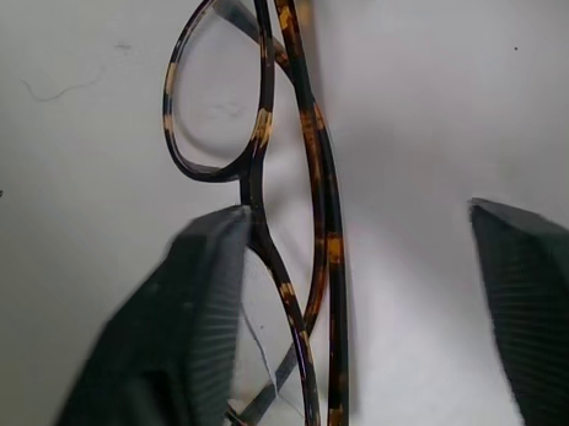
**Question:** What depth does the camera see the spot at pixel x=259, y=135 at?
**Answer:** 13.4 cm

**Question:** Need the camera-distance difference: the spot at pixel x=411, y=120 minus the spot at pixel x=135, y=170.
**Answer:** -2.4 cm

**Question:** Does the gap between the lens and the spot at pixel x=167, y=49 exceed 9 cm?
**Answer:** yes

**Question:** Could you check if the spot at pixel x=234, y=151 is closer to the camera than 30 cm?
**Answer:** yes

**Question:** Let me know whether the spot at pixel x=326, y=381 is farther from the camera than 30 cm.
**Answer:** no

